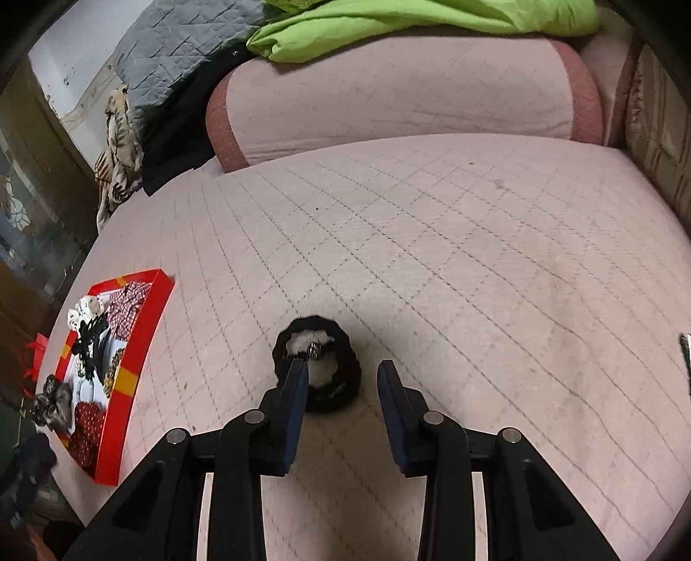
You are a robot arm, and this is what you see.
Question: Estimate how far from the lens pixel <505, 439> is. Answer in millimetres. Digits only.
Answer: 62

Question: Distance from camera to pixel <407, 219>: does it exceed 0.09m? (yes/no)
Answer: yes

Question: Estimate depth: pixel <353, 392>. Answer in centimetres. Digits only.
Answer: 17

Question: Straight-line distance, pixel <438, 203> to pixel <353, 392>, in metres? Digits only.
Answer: 0.19

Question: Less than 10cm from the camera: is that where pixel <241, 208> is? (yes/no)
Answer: no

